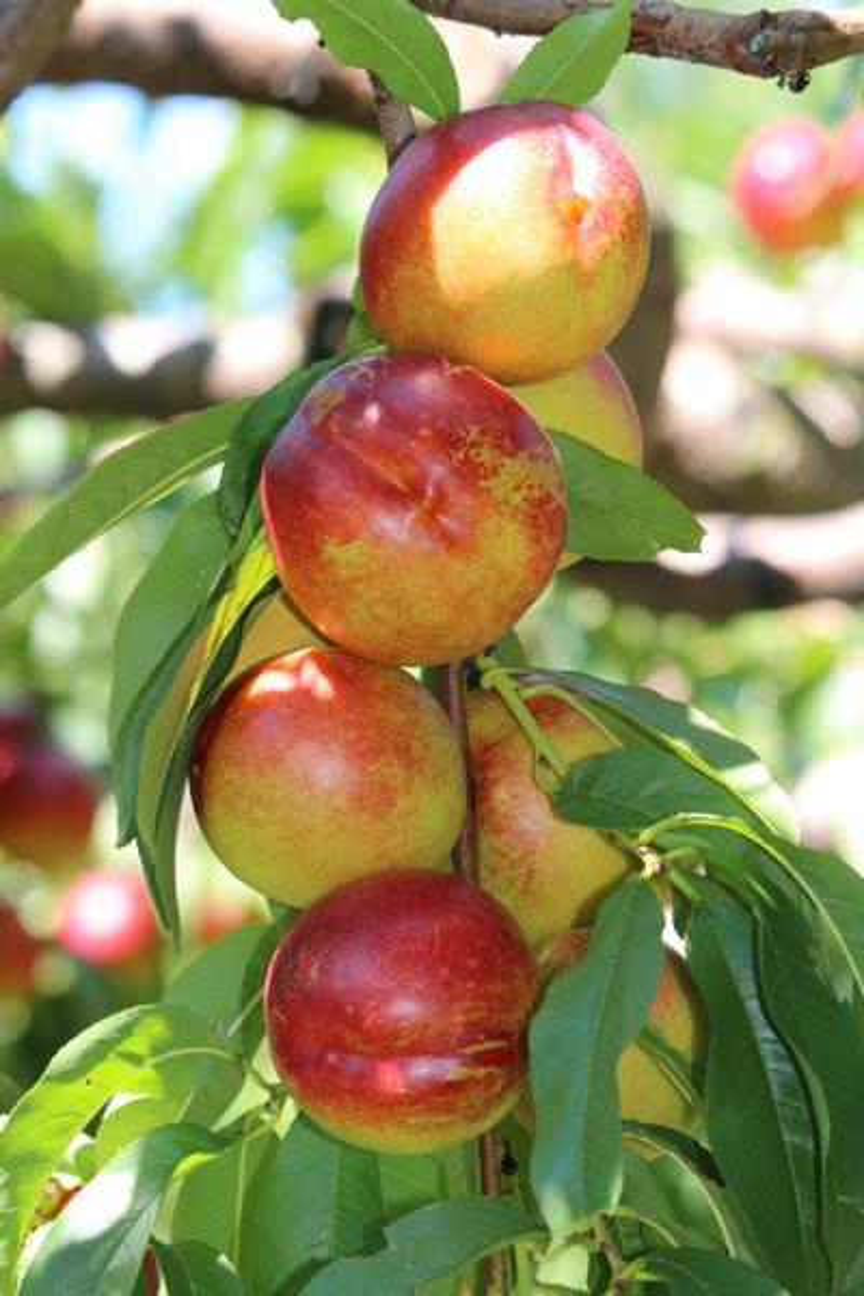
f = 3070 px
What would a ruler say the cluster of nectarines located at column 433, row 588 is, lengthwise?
9.0 in.
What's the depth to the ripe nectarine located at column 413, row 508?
26.3 in.
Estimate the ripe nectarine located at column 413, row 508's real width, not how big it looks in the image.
2.7 in.
